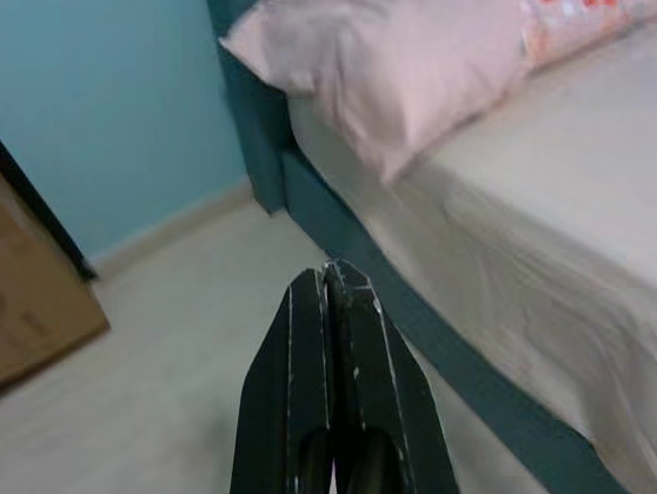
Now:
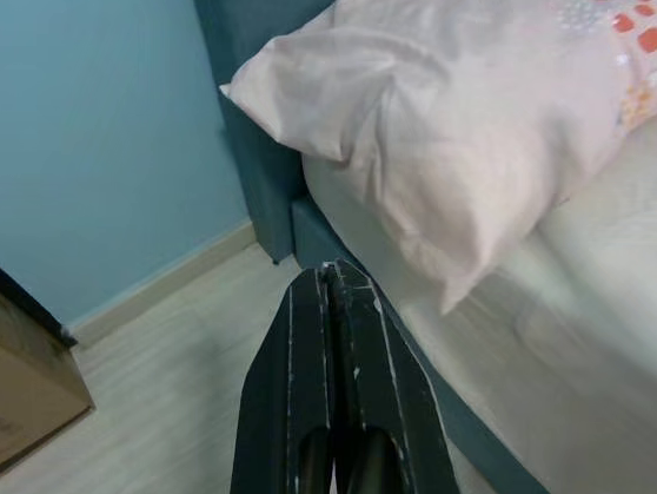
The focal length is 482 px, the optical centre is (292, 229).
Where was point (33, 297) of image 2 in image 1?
[63, 227]
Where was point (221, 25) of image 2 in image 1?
out of view
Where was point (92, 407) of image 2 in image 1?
[109, 328]
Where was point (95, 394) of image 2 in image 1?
[112, 318]
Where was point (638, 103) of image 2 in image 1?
[539, 39]
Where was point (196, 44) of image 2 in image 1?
[202, 9]
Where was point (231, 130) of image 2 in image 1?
[231, 90]
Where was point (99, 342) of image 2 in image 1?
[116, 276]
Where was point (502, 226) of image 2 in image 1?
[424, 119]
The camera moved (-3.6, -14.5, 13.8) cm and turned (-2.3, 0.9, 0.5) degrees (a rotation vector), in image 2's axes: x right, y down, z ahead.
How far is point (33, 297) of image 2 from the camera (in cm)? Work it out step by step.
Match in image 1: (63, 227)
Lens distortion: small
Without the rotation = (63, 227) rotated by (2.3, -0.9, -0.5) degrees = (53, 210)
Parallax in y = 210 − 297 = -87 px
Pixels from centre = 210 − 229 = -19 px
Depth = (focal length × move down − pixels from centre × move ahead) / parallax = (482 × (-14.5) − (-19) × 13.8) / (-87) = (-6989 − (-262.2)) / (-87) = -6726.8 / (-87) = 77.3 cm
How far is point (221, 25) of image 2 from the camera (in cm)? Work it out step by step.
Match in image 1: out of view, so can't triangulate
Depth ≈ 55.0 cm
